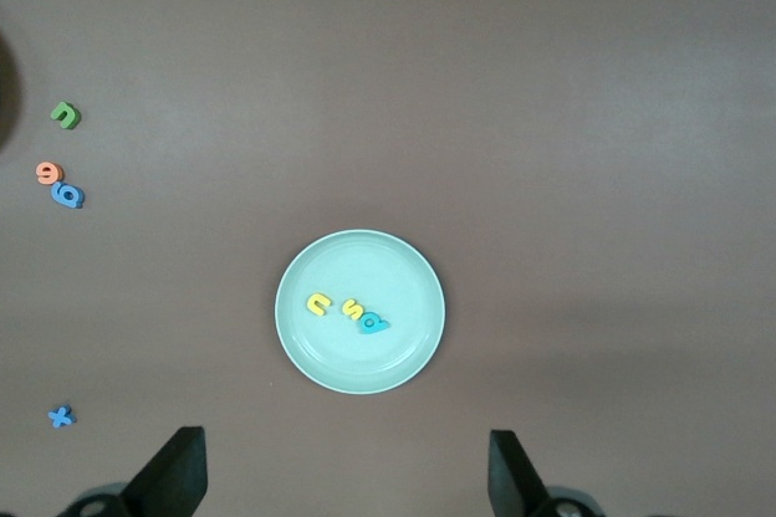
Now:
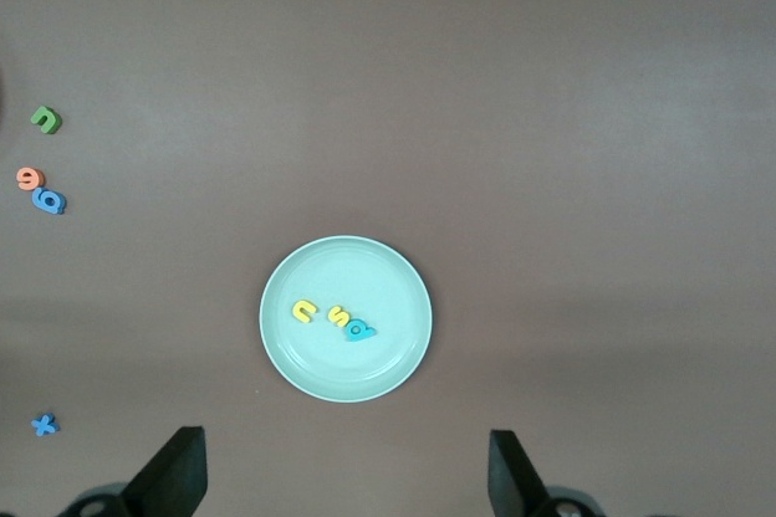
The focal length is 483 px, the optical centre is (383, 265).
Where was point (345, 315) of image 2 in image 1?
[358, 308]
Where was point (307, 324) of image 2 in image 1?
[322, 317]
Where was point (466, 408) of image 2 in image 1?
[478, 400]
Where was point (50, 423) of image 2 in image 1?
[66, 414]
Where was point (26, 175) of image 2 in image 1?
[46, 170]
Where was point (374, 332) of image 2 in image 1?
[388, 325]
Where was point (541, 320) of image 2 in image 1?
[552, 313]
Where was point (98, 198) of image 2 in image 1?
[116, 192]
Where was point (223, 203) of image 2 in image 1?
[239, 197]
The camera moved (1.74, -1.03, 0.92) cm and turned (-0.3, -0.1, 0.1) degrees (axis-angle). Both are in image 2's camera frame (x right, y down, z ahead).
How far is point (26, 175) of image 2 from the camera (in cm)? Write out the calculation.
Match in image 1: (46, 170)
Lens distortion: small
Without the rotation = (46, 170) rotated by (0.3, 0.1, -0.1) degrees = (47, 168)
Disparity in x = 47 - 26 = 21 px
Pixels from centre = 47 - 383 = -336 px
Depth = (focal length · move right - pixels from centre · move ahead) / disparity = (483 · 1.74 - (-336) · 0.92) / 21 = (840.42 - (-309.12)) / 21 = 1149.54 / 21 = 54.7 cm
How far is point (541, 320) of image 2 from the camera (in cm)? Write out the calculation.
Match in image 1: (552, 313)
Lens distortion: small
Without the rotation = (552, 313) rotated by (0.3, 0.1, -0.1) degrees = (553, 310)
Disparity in x = 553 - 541 = 12 px
Pixels from centre = 553 - 383 = 170 px
Depth = (focal length · move right - pixels from centre · move ahead) / disparity = (483 · 1.74 - 170 · 0.92) / 12 = (840.42 - 156.4) / 12 = 684.02 / 12 = 57.0 cm
